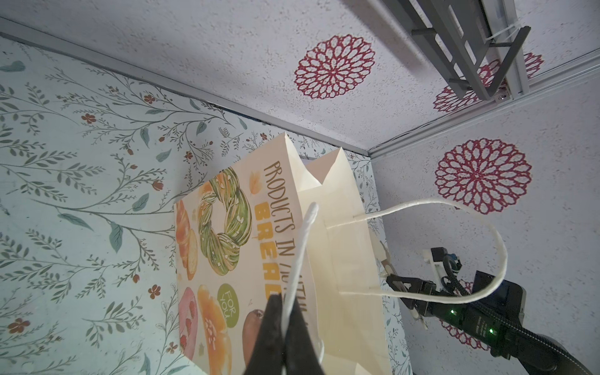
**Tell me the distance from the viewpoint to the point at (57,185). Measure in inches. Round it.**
11 inches

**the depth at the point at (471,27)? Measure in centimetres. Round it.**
33 centimetres

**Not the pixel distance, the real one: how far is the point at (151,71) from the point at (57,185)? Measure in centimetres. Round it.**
24 centimetres

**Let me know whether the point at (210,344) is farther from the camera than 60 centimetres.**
no

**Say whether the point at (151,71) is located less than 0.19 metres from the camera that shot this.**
no

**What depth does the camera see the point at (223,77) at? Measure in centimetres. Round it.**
44 centimetres

